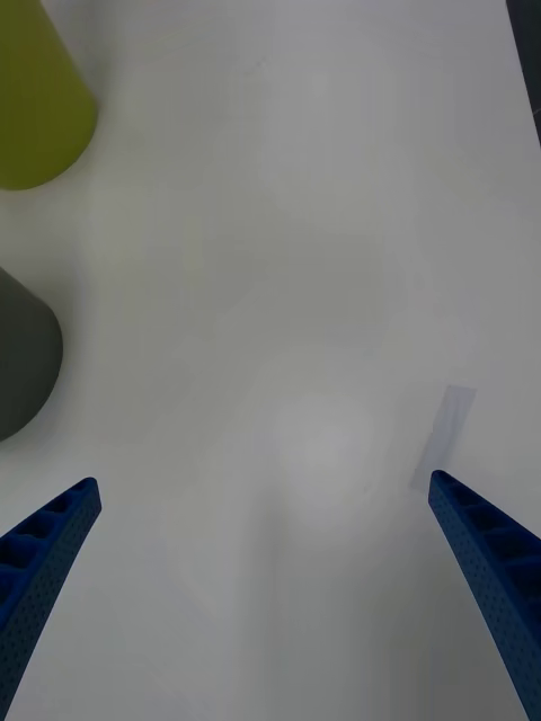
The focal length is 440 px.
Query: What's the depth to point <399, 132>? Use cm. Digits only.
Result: 41.5
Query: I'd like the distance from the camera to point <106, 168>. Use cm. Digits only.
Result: 47.2
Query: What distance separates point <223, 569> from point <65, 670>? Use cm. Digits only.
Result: 14.0
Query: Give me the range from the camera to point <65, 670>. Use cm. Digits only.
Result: 32.5
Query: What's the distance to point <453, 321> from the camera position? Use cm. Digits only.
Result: 35.0
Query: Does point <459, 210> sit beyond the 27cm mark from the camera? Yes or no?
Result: Yes.
